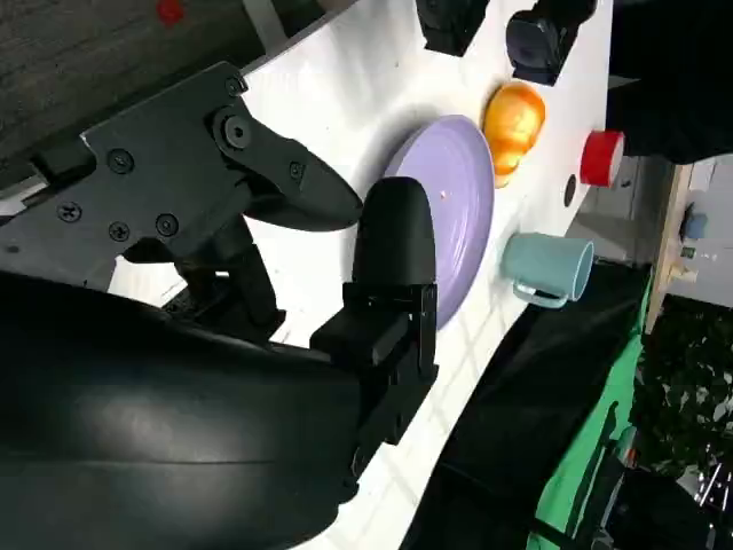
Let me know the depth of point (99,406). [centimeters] 5.2 cm
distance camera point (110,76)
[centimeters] 77.2 cm
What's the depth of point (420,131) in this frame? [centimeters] 32.6 cm
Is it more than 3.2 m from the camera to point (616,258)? No
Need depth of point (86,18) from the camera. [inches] 28.9 in
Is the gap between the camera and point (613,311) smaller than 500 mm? No
